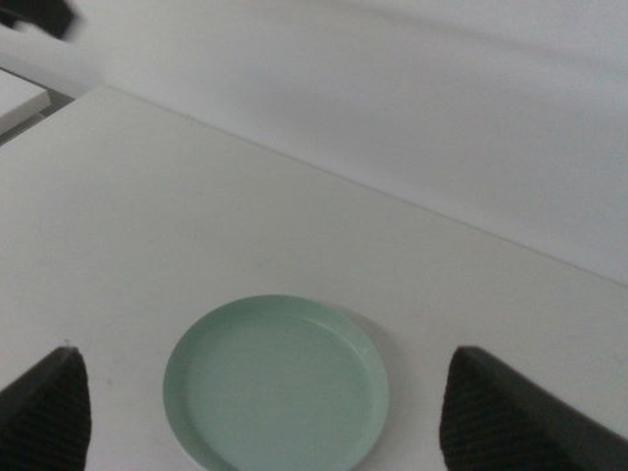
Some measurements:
Tell me how much farther the gripper must advance to line up with the green bowl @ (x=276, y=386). A rough figure will do.
It's 34 cm.
How far should the hand move laterally to line up with the green bowl? A rough figure will do.
I'd say 3 cm right.
